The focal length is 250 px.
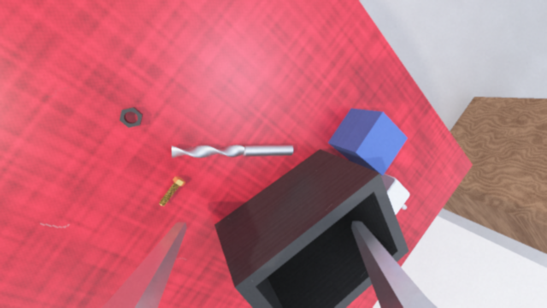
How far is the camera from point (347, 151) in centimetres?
17.3

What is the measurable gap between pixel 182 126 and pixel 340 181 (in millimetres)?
97

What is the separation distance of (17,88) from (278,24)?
0.447 feet

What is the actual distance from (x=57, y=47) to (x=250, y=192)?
0.128m

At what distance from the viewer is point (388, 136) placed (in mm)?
166

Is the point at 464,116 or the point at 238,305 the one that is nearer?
the point at 238,305

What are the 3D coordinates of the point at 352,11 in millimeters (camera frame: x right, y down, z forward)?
(54, -97, 169)

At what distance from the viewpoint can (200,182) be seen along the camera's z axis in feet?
0.519

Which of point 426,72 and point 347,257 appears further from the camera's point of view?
point 426,72

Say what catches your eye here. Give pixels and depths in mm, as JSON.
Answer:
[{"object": "bin", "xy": [297, 223], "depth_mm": 131}, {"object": "bolt", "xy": [172, 190], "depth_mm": 148}, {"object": "cube", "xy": [368, 139], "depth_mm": 160}, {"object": "nut", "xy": [126, 121], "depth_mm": 132}]

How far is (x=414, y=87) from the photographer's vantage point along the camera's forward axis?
206 mm

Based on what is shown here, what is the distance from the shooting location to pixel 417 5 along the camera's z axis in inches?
39.80

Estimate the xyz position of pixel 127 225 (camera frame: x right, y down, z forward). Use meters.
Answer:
(-0.086, 0.042, 0.148)

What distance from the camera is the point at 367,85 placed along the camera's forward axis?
7.41 inches

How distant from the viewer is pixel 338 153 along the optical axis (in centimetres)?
19.3

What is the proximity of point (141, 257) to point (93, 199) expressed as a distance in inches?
1.83

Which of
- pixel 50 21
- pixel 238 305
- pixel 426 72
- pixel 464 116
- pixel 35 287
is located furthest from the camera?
pixel 464 116

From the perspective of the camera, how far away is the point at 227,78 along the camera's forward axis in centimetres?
14.9
